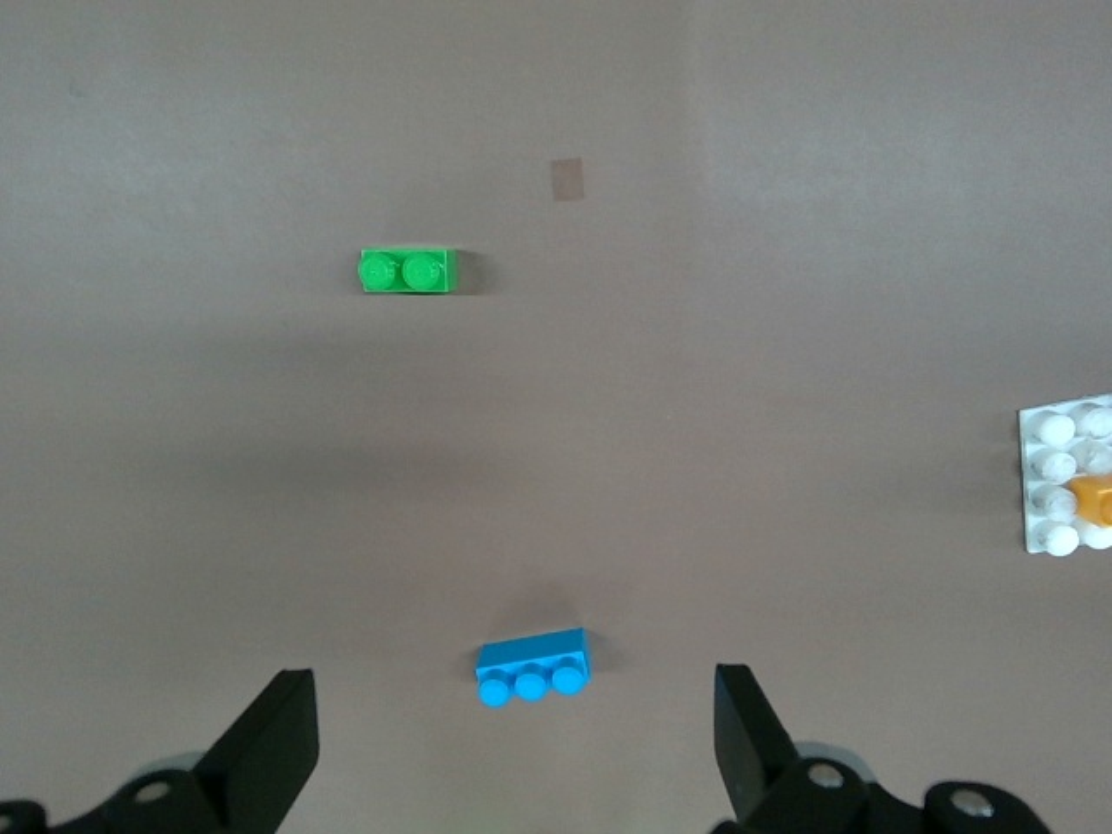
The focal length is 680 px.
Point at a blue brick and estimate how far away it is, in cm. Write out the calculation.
Location: (532, 664)
Opposite edges: (475, 678), (589, 658)
Apparent size = √((589 - 475)² + (678 - 658)²) = 116 px
Real size ≈ 9.9 cm
Depth = focal length · real size / apparent size = 680 · 9.9 / 116 = 58.0 cm
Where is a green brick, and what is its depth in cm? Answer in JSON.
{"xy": [407, 271], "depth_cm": 47.6}
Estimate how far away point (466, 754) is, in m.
0.635
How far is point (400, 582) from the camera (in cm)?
59.2
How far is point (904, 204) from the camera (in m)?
0.501
